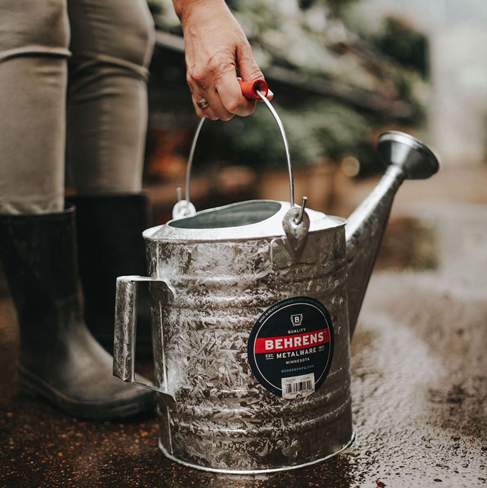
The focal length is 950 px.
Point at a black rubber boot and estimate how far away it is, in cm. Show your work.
Position in the image: (112, 260)
Endpoints: (107, 195), (112, 351)
Span in pixels = √((112 - 107)² + (351 - 195)²) = 156 px
Physical span ≈ 22.2 cm
Depth = focal length × physical span / span in pixels = 950 × 22.2 / 156 = 135.2 cm
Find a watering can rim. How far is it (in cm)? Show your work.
Position in the image: (240, 231)
Endpoints: (142, 233), (345, 219)
Span in pixels = √((345 - 142)² + (233 - 219)²) = 203 px
Physical span ≈ 20.9 cm
Depth = focal length × physical span / span in pixels = 950 × 20.9 / 203 = 97.8 cm
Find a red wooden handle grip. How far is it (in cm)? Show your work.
Position in the image: (253, 88)
Endpoints: (241, 89), (268, 88)
Span in pixels = √((268 - 241)² + (89 - 88)²) = 27 px
Physical span ≈ 2.8 cm
Depth = focal length × physical span / span in pixels = 950 × 2.8 / 27 = 98.5 cm
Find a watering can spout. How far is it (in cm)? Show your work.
Position in the image: (379, 211)
Endpoints: (351, 336), (411, 137)
Span in pixels = √((411 - 351)² + (336 - 137)²) = 208 px
Physical span ≈ 24.6 cm
Depth = focal length × physical span / span in pixels = 950 × 24.6 / 208 = 112.4 cm
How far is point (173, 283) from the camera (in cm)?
98.3
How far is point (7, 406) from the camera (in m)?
1.182
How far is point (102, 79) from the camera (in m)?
1.316
